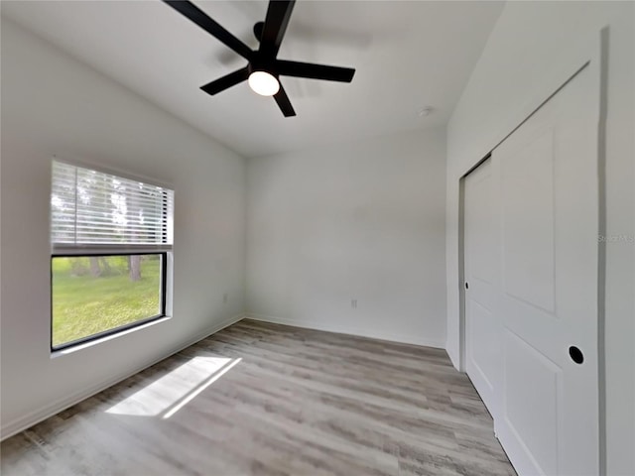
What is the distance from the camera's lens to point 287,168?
3443 mm

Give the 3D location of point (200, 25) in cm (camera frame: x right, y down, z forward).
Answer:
(-64, -117, 118)

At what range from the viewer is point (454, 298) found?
2.30m

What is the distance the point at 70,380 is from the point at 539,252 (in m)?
3.25

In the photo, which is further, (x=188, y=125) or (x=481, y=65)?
(x=188, y=125)

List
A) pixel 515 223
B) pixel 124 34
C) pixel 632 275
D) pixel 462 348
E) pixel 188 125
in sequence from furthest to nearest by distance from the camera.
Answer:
pixel 188 125 > pixel 462 348 > pixel 124 34 > pixel 515 223 > pixel 632 275

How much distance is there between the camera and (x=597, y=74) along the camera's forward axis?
2.40ft

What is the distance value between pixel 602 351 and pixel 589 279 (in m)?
0.24

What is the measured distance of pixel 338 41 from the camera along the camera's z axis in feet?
5.11

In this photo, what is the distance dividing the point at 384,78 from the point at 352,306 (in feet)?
8.68

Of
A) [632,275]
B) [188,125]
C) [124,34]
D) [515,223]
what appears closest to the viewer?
[632,275]

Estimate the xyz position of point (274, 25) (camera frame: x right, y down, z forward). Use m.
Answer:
(-0.24, -1.18, 1.19)

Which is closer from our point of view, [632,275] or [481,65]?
[632,275]

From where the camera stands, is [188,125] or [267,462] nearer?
[267,462]

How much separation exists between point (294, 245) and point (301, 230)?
0.86 ft

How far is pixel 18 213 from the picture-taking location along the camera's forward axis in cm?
144

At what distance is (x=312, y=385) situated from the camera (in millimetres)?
1963

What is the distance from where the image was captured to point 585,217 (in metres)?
0.80

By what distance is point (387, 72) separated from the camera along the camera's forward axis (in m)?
1.83

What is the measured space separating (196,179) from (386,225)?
2.56 meters

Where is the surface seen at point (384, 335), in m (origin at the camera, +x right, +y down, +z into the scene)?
(0.89, 1.31, 2.88)

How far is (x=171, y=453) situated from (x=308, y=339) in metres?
1.72

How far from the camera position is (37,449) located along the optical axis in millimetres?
1326
